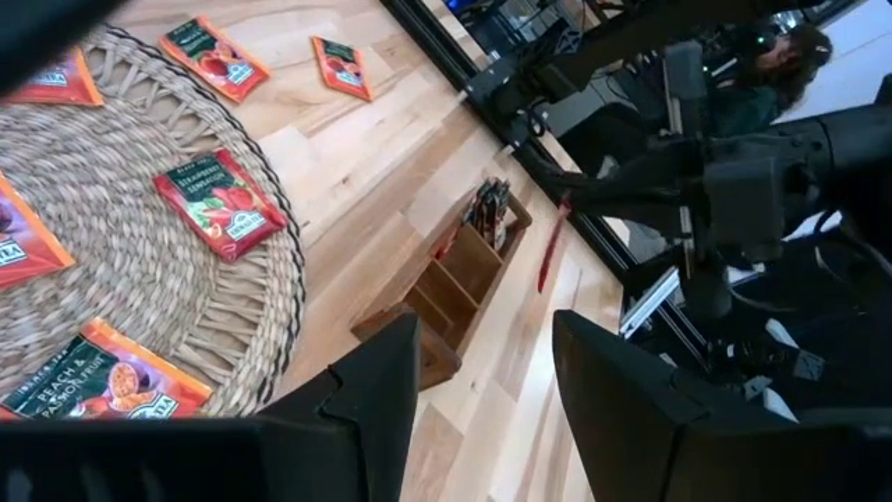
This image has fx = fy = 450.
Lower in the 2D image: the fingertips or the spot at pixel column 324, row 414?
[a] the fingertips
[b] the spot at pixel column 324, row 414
b
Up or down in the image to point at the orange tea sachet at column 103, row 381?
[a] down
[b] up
a
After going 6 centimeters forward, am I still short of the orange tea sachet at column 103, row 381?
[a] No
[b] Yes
b
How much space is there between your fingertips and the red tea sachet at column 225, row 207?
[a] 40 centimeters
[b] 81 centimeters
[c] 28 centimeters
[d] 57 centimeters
c
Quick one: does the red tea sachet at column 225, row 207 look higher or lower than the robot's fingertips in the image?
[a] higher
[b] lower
a
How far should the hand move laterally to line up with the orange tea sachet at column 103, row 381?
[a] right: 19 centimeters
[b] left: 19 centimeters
b
